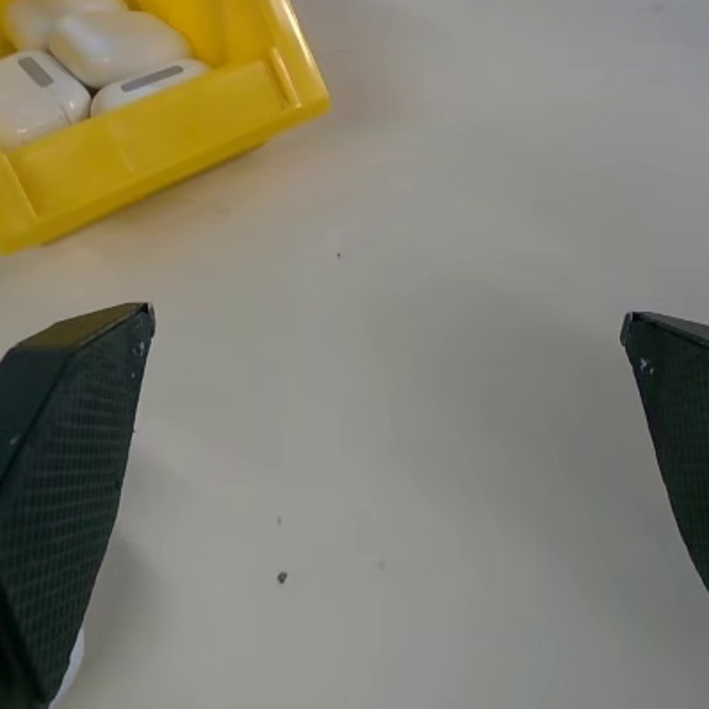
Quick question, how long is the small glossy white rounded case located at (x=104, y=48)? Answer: It comes to about 5.5 cm.
